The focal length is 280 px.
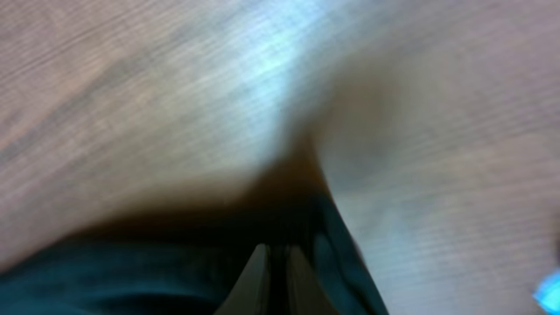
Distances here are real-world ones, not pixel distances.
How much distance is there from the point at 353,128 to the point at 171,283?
0.170m

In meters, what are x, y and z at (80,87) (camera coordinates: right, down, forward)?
(-0.123, -0.043, 0.175)

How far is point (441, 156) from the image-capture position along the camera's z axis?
0.161 metres

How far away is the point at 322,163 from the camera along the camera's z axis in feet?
0.563

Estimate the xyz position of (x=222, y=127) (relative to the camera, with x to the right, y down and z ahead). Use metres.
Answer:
(-0.033, -0.018, 0.172)

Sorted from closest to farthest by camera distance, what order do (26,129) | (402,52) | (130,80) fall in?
(402,52) < (130,80) < (26,129)

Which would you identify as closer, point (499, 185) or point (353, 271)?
point (499, 185)

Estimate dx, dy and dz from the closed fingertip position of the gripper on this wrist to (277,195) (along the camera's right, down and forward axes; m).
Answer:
(0.000, -0.010, 0.086)

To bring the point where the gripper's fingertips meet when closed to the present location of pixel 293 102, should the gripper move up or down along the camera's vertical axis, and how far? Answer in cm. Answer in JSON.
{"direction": "up", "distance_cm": 6.5}

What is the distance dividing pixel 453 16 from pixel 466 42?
0.048 feet

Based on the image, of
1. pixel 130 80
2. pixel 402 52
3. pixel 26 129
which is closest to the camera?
pixel 402 52

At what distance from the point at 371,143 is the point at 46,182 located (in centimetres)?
22.7

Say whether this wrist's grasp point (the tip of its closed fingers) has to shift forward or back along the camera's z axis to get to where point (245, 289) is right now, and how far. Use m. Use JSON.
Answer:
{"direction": "back", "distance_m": 0.031}

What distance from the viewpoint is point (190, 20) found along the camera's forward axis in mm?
154

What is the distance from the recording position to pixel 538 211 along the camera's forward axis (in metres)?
0.164

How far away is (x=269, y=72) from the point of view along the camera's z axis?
0.158m

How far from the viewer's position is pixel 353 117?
160mm

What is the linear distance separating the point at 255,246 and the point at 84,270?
0.457 feet

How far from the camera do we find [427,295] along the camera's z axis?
19.4 cm

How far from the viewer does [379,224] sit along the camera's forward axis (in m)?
0.181

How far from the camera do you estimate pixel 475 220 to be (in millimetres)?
171

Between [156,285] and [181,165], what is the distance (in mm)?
98

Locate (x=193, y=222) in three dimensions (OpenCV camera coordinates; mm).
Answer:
(-58, 46, 196)

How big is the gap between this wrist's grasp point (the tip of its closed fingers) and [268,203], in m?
0.089

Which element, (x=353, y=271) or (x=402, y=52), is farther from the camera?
(x=353, y=271)

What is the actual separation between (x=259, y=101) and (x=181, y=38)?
0.055 m

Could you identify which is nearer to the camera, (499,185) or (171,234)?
(499,185)
